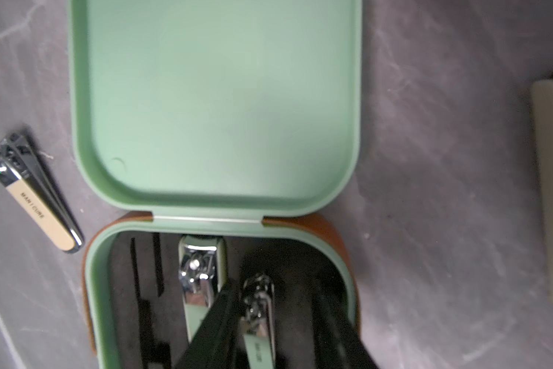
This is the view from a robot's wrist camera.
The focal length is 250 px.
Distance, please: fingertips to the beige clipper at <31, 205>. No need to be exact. Approximately 11 centimeters.
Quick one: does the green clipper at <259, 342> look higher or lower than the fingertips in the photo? Lower.
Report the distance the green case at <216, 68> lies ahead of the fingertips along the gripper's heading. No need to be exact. Approximately 4 centimeters.
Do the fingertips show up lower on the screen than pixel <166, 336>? No.
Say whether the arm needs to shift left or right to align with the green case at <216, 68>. Left.
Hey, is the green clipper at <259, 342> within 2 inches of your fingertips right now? Yes.
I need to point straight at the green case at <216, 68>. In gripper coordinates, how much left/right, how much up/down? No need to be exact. 2 centimeters left, 7 centimeters up.
